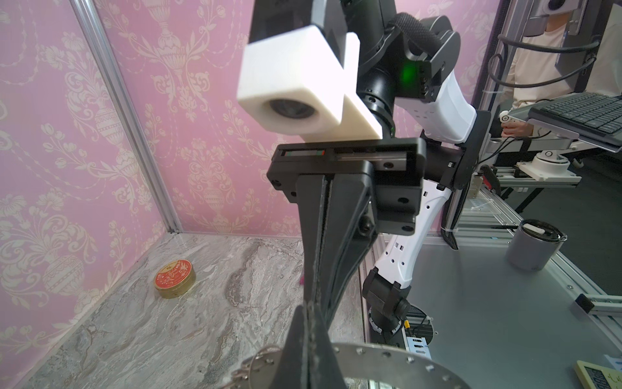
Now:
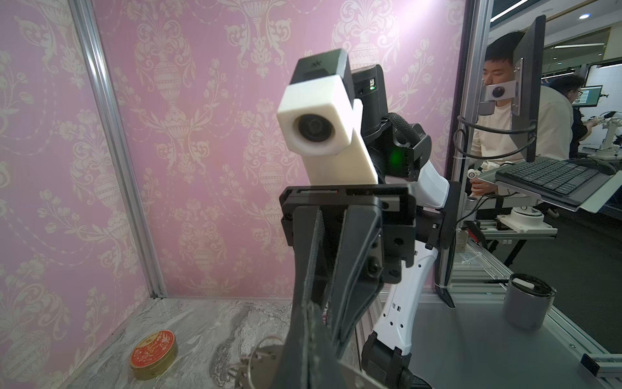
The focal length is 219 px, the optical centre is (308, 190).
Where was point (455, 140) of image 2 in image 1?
[489, 66]
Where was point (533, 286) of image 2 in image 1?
[543, 231]
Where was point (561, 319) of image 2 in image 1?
[564, 263]
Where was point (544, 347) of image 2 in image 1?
[541, 286]
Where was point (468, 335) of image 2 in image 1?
[467, 274]
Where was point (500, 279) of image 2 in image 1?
[508, 225]
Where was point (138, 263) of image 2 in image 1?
[152, 201]
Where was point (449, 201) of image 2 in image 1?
[473, 135]
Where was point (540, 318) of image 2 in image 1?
[543, 261]
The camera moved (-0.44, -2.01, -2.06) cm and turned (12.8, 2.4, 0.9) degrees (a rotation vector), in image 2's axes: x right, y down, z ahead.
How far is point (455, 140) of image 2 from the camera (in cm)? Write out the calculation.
In image 1: (489, 66)
Lens distortion: small, but non-square pixels can throw off triangulation
Estimated depth ~ 56.3 cm
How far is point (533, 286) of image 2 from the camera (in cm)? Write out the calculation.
In image 1: (543, 231)
Lens distortion: small, but non-square pixels can throw off triangulation
Estimated depth ~ 57.6 cm
